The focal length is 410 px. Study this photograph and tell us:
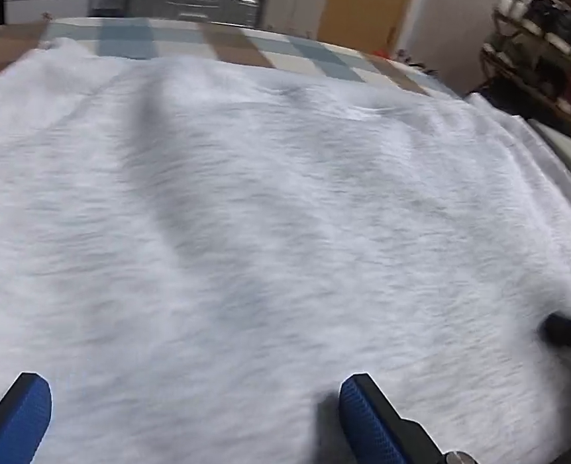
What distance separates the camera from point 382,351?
14.0 cm

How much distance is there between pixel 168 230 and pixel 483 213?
19.2cm

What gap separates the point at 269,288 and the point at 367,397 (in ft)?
0.180

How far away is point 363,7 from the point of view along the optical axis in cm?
205.6

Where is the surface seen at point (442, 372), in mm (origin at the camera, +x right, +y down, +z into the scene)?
(62, 52, 142)

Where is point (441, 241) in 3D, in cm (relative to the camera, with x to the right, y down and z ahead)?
(8.2, 0.3, 20.1)

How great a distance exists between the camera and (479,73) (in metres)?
1.816

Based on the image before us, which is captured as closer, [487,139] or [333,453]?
[333,453]

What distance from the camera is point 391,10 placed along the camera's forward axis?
2113 millimetres

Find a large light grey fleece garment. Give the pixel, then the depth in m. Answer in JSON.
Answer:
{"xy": [195, 243], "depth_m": 0.150}

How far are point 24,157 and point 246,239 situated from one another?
112 millimetres

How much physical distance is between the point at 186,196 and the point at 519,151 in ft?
1.058

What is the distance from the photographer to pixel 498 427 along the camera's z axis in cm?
12.8

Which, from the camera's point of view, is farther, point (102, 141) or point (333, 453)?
point (102, 141)

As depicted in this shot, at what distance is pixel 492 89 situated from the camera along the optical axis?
1.540 metres

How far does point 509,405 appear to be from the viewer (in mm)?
137

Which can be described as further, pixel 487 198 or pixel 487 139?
pixel 487 139

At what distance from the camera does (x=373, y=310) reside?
0.153m

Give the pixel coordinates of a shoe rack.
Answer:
(566, 40)
